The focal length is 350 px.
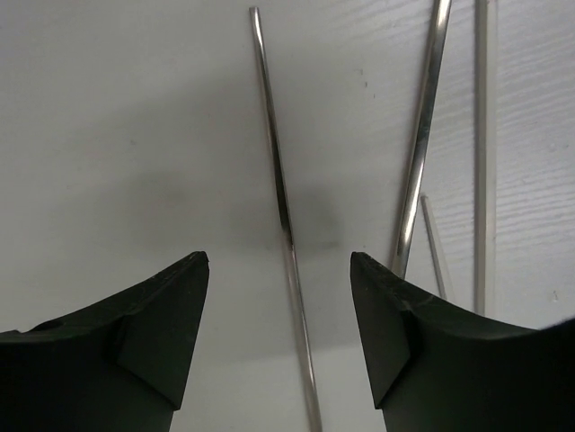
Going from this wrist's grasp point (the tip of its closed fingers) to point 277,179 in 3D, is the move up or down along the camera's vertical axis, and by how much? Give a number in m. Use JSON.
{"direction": "up", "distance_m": 0.034}

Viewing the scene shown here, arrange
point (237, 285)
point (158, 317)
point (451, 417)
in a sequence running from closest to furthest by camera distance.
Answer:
point (451, 417)
point (158, 317)
point (237, 285)

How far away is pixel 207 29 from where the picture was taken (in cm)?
13.3

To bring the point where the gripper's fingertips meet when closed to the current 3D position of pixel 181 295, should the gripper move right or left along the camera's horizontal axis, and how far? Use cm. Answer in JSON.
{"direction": "left", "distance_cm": 3.0}

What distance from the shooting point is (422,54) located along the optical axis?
128 mm

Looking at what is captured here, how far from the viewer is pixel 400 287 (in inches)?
3.94

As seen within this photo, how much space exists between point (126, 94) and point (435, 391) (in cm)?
15.2

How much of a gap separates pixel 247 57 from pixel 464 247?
4.84 inches

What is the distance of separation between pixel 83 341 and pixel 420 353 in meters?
0.064

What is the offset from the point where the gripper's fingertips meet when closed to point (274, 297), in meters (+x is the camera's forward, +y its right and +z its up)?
(0.032, -0.002, -0.023)

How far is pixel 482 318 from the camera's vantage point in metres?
0.079

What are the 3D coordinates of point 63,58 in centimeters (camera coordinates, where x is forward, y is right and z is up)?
(14.4, -9.4, 6.7)

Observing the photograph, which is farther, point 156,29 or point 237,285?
point 237,285

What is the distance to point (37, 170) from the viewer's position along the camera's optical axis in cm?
16.7

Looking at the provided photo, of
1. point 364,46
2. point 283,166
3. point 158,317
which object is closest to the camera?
point 158,317

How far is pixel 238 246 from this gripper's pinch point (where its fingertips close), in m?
0.029

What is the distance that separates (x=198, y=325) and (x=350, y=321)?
82 mm

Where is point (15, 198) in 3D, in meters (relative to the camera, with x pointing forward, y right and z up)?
(0.175, -0.138, 0.011)

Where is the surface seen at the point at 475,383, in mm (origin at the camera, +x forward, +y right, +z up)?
(54, 29, -25)

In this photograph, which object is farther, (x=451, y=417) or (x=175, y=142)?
(x=175, y=142)

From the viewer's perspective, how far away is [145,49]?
13.8cm

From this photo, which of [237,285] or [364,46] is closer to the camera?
[364,46]

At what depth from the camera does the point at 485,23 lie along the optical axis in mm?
122

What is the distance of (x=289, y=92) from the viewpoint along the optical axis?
0.456ft

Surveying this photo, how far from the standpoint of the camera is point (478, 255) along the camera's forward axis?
15.8cm

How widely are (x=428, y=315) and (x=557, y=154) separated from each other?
0.105 meters

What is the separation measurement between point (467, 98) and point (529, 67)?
0.87 inches
